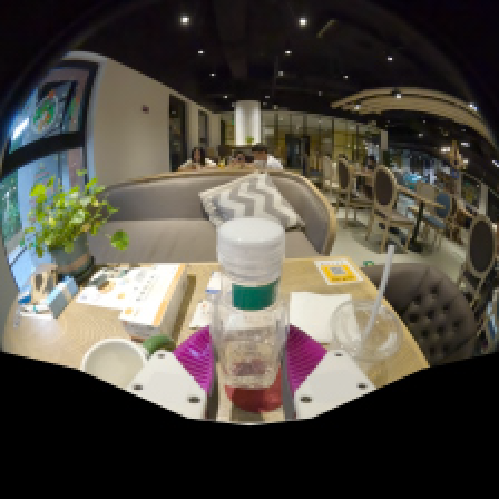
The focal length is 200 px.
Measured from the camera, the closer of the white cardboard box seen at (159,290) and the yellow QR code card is the white cardboard box.
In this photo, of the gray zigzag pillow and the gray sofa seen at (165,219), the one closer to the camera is the gray zigzag pillow.
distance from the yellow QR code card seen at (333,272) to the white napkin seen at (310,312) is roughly 15.4 cm
